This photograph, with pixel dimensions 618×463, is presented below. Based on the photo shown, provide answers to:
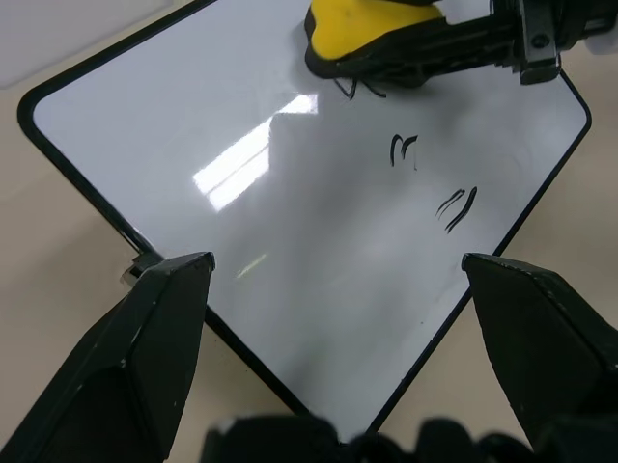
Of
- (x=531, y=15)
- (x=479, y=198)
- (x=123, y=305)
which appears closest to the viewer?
(x=123, y=305)

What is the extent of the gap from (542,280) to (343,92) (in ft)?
0.43

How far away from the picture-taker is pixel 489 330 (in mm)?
92

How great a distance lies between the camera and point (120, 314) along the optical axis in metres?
0.07

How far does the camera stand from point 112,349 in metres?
0.06

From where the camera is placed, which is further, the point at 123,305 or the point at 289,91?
the point at 289,91

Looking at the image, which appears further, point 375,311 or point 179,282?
point 375,311

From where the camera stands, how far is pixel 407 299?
0.587 ft

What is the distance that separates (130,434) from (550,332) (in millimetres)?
78

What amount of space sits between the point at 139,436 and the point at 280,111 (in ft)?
0.45

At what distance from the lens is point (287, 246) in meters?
0.16

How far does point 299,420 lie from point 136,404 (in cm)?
2.7

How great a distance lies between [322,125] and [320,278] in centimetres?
6.9

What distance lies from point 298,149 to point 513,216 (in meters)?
0.13

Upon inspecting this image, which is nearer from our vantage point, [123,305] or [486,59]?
[123,305]

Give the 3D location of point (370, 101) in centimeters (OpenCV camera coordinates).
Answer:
(3.0, -6.4, 18.4)

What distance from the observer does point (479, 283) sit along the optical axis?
9.8 centimetres

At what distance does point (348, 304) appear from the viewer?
0.17 metres

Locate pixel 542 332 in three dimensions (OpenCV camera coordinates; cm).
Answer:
(4.5, 1.9, 7.3)

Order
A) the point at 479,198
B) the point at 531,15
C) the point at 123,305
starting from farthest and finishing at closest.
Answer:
the point at 479,198 > the point at 531,15 > the point at 123,305

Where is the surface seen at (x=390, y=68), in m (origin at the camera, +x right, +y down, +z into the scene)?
(0.035, -0.070, 0.161)

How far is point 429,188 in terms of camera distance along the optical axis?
19.4 centimetres

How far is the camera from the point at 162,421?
6.9cm
